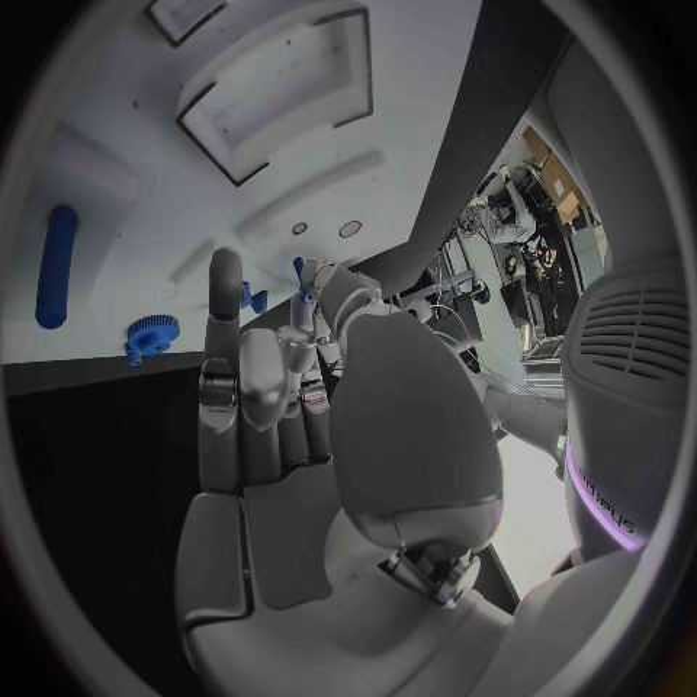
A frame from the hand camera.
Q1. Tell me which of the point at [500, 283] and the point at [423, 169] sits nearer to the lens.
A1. point at [423, 169]

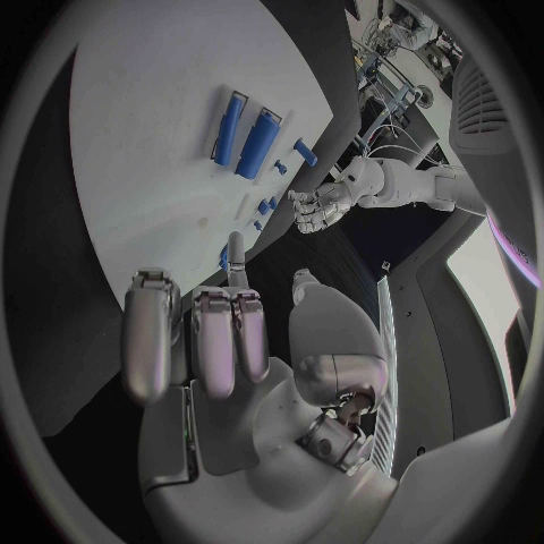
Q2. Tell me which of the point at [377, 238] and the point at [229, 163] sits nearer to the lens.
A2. point at [229, 163]

